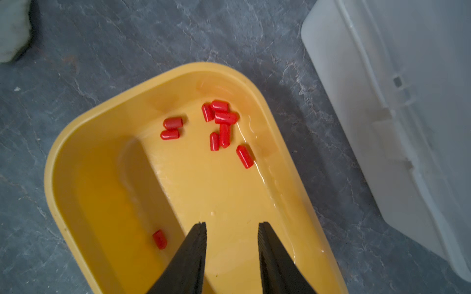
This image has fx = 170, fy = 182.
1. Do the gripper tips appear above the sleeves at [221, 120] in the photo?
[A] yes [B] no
B
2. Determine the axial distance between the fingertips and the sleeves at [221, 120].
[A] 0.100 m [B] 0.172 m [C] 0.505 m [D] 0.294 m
A
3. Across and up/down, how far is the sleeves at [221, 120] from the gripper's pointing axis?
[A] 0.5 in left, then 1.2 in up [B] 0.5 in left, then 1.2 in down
A
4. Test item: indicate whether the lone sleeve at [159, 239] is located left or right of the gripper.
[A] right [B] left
B
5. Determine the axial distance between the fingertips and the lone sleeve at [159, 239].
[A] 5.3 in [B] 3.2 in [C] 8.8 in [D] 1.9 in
D
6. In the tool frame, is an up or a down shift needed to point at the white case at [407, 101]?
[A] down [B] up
B
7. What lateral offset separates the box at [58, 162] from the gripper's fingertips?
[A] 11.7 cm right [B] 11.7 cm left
B
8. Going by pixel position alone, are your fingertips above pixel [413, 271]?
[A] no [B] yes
B
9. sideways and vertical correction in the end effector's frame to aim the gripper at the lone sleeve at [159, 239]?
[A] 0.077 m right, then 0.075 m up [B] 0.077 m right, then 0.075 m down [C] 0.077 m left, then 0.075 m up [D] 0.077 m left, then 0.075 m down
D
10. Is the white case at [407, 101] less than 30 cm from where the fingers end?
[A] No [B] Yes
B
